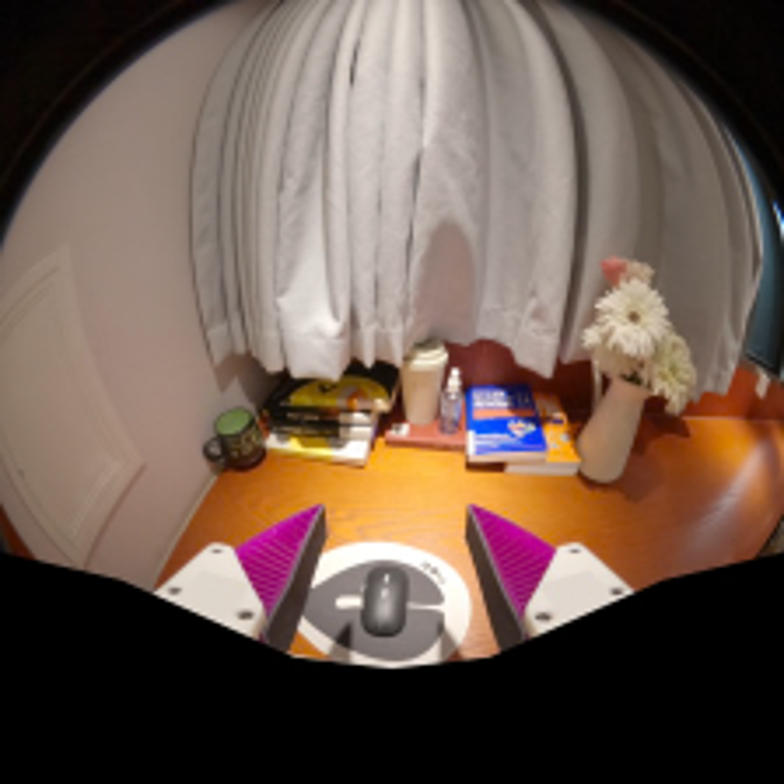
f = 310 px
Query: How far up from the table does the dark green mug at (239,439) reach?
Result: 3.9 inches
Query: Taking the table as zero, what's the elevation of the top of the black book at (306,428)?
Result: 2.3 inches
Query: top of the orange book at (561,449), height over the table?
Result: 1.7 inches
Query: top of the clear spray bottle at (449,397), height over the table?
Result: 6.1 inches
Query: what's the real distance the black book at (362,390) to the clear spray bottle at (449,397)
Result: 6.9 inches
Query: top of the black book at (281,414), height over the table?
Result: 3.0 inches
